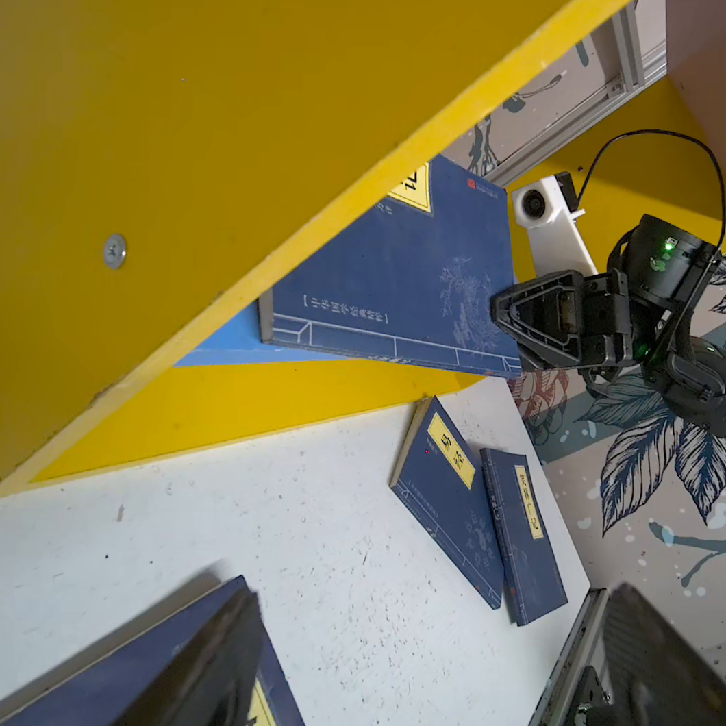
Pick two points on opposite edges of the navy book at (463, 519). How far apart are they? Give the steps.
Actual size ≈ 19.4 cm
Opposite edges: (407, 432), (503, 581)
Size in the image = sqrt((503 - 407)^2 + (581 - 432)^2) = 177 px
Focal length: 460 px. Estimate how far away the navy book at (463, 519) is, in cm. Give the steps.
Distance from the camera = focal length * actual size / size in the image = 460 * 19.4 / 177 = 50.4 cm
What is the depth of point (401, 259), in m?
0.260
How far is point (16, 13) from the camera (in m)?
0.185
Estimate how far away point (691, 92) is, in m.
0.480
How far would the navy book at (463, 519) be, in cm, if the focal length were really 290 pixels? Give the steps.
Distance from the camera = focal length * actual size / size in the image = 290 * 19.4 / 177 = 31.8 cm
